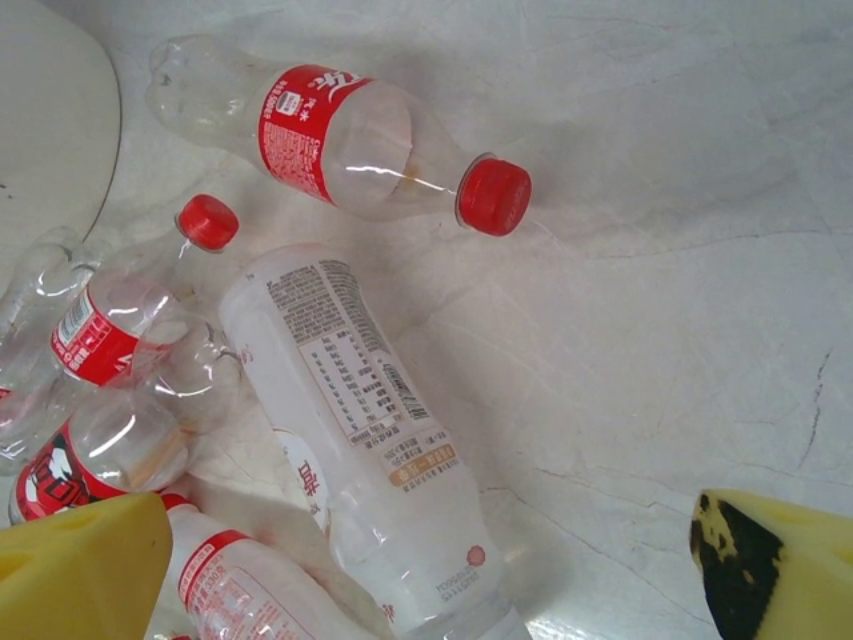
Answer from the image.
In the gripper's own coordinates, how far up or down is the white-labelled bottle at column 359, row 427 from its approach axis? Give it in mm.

57 millimeters down

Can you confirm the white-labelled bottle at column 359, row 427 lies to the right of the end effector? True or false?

false

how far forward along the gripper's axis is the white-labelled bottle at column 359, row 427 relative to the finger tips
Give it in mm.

100 millimeters

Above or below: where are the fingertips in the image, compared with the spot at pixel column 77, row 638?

above

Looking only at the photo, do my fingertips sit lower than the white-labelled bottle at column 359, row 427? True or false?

true

